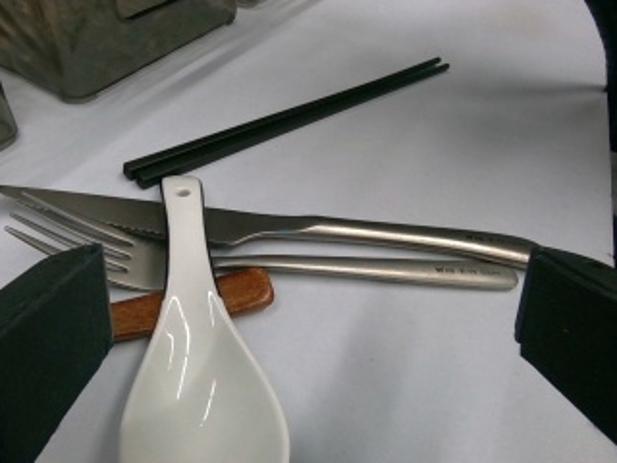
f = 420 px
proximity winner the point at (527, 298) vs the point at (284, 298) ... the point at (527, 298)
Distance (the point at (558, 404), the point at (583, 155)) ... 18 centimetres
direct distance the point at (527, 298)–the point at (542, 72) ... 32 centimetres
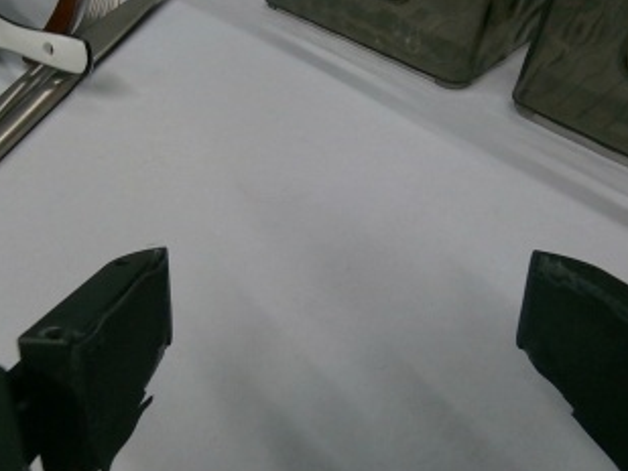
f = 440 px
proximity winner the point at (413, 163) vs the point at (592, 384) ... the point at (592, 384)
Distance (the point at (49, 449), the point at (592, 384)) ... 9 centimetres
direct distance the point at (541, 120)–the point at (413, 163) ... 6 centimetres
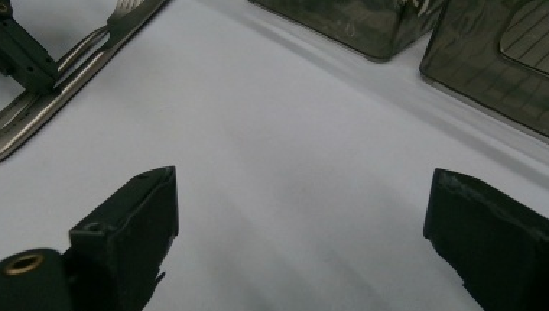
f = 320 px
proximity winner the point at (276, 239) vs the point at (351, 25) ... the point at (276, 239)
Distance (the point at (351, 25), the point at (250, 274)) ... 17 centimetres
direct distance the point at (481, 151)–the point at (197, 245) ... 15 centimetres
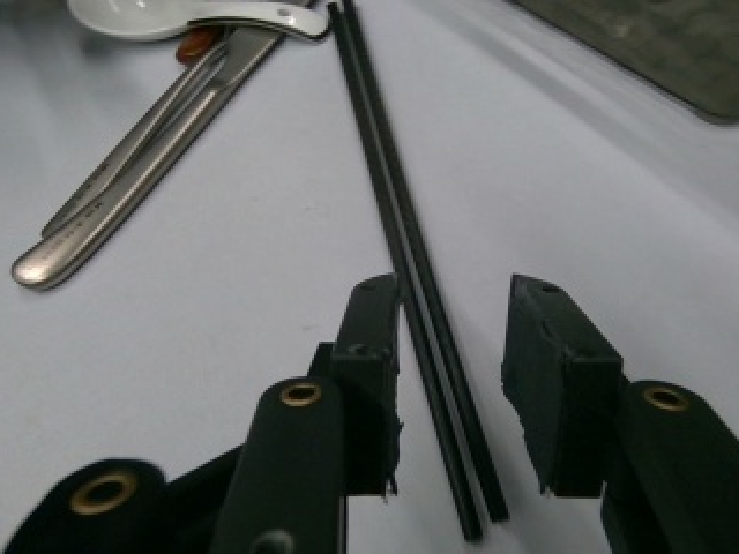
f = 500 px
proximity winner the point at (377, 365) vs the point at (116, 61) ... the point at (377, 365)
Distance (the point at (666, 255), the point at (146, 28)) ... 26 centimetres
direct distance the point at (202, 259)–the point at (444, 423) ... 10 centimetres
